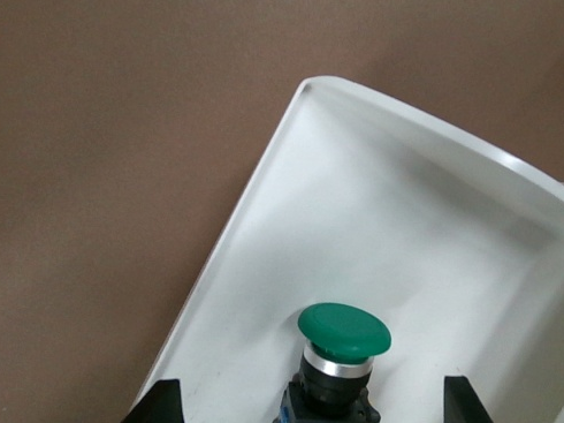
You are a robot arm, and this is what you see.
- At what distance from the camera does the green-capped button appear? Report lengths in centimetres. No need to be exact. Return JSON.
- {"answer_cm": 17}
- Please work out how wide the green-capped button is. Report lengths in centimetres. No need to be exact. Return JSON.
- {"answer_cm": 4}
